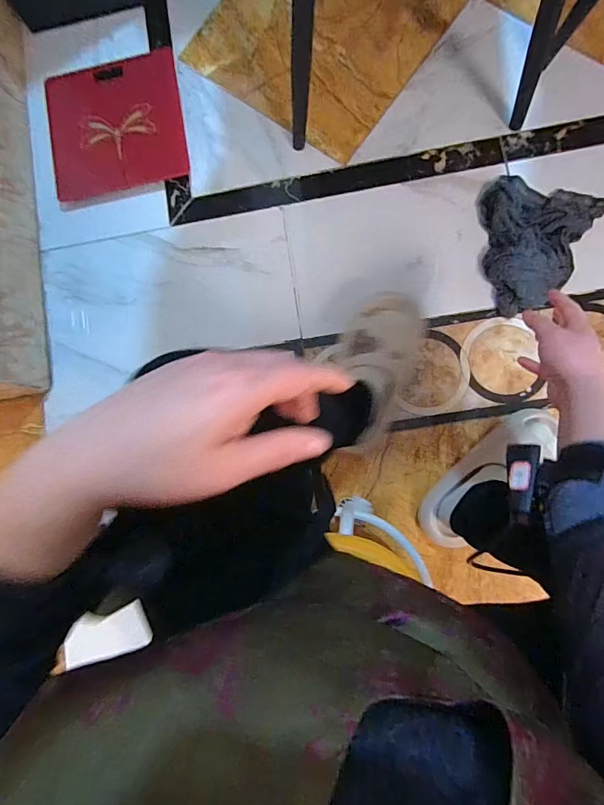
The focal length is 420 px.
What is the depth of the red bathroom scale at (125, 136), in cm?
79.2
